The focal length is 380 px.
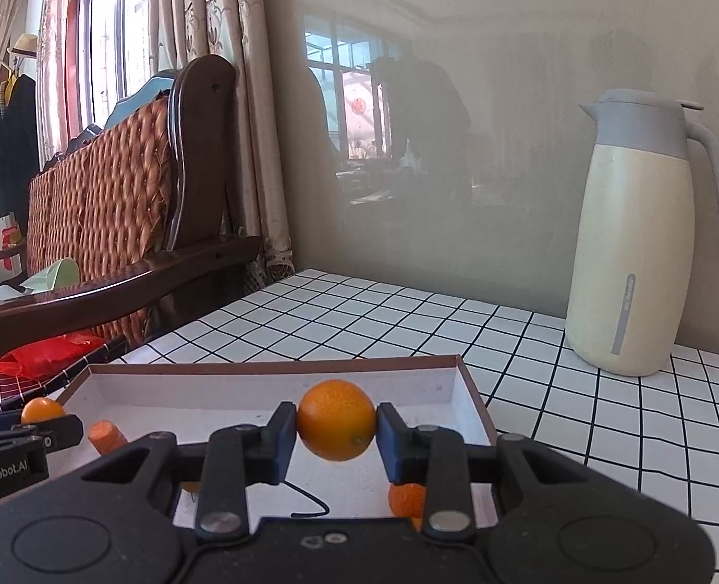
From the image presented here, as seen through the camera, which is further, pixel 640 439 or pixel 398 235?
pixel 398 235

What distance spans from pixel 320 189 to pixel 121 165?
1.369ft

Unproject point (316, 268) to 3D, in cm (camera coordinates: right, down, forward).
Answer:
(-7.7, -4.3, 70.1)

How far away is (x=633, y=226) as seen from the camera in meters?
0.28

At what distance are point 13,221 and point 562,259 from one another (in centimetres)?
253.0

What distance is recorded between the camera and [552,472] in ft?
0.23

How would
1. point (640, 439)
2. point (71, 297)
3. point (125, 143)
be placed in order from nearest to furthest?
point (640, 439), point (71, 297), point (125, 143)

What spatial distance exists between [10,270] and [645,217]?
2623 millimetres

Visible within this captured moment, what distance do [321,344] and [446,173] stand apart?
11.36 inches

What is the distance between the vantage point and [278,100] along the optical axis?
0.63 m

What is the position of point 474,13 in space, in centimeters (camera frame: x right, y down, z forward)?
(15.7, -37.3, 40.5)

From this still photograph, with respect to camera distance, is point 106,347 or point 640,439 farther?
point 106,347

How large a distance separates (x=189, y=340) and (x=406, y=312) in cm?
26.9

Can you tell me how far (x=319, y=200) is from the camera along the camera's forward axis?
2.140 feet

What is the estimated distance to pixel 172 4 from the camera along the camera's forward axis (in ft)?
1.89

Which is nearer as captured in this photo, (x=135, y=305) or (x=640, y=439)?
(x=640, y=439)

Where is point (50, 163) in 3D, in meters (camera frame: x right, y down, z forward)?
(-1.315, -0.592, 1.223)

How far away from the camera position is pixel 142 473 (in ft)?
0.21

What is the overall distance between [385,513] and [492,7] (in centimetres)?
56.3

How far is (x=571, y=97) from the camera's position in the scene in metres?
0.38

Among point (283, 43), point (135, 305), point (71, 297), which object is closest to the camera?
point (71, 297)

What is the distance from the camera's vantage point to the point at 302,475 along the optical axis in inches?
9.42

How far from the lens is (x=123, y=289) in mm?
448
